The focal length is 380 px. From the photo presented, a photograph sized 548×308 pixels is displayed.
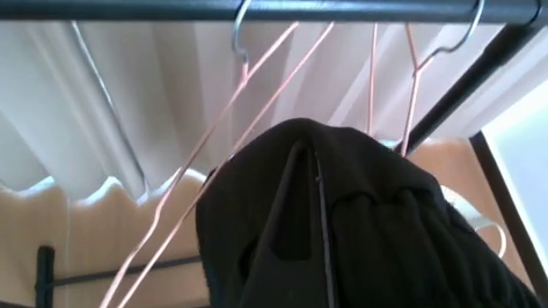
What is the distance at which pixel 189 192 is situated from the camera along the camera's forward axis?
1.385 metres

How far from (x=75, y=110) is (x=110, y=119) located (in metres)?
0.114

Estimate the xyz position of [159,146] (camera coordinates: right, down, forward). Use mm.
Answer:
(-334, -22, 1155)

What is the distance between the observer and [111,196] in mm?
1350

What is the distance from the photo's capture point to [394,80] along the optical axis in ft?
3.597

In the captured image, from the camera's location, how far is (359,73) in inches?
39.92

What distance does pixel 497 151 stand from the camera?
154.2 centimetres

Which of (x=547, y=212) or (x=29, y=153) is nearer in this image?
(x=29, y=153)

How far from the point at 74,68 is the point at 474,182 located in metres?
1.537

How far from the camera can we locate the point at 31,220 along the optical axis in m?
1.279

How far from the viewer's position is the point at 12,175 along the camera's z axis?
1.173m

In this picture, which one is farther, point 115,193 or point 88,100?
point 115,193

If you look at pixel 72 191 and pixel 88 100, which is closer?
pixel 88 100

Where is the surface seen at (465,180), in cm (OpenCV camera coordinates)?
(83.6, 11.3, 159.5)

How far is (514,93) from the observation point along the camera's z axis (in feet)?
4.399

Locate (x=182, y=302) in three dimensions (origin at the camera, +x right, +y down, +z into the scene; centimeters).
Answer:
(-28.8, 47.4, 122.7)

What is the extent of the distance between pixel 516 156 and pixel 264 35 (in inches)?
47.04

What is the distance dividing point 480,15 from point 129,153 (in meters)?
0.983

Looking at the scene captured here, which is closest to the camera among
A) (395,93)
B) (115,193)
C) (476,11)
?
(476,11)

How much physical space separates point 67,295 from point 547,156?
1686 mm

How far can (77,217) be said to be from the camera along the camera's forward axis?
1303 mm

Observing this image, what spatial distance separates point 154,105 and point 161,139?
0.583 feet

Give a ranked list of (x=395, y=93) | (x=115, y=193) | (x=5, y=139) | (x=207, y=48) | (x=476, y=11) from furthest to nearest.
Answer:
1. (x=115, y=193)
2. (x=395, y=93)
3. (x=5, y=139)
4. (x=207, y=48)
5. (x=476, y=11)
